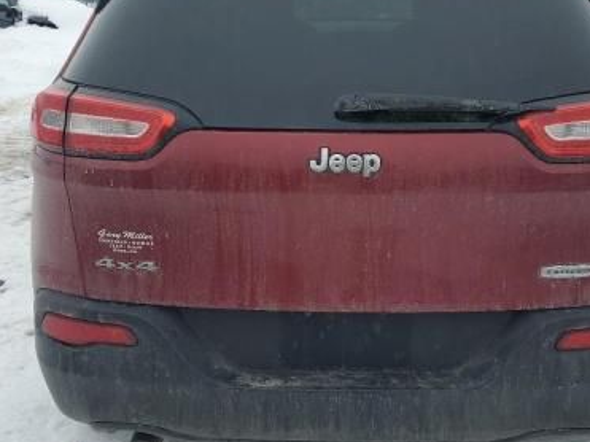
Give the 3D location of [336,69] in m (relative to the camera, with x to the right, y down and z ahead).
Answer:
(0.11, -0.39, 2.06)

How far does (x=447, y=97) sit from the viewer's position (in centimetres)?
202

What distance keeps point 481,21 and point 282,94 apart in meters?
0.57

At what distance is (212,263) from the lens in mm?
2120

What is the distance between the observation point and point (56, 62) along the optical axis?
50.6 feet

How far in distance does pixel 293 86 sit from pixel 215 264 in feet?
1.65

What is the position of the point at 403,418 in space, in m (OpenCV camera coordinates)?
(0.29, 0.53, 2.16)

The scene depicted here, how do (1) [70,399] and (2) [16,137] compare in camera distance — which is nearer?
(1) [70,399]

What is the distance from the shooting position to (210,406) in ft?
7.23

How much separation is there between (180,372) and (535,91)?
1194 mm

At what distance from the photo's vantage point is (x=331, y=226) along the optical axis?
80.8 inches

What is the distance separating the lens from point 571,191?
2029 millimetres

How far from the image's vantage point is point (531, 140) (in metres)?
2.01

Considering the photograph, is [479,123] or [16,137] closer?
[479,123]

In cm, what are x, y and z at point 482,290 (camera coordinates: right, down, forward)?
(49, 18, 207)

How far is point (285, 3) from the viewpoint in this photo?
2.17 metres

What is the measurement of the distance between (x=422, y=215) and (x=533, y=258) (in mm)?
316

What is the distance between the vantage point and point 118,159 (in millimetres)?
2123

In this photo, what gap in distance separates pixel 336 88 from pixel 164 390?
3.05 ft

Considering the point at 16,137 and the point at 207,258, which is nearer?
the point at 207,258

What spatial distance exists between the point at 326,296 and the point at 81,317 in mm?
679
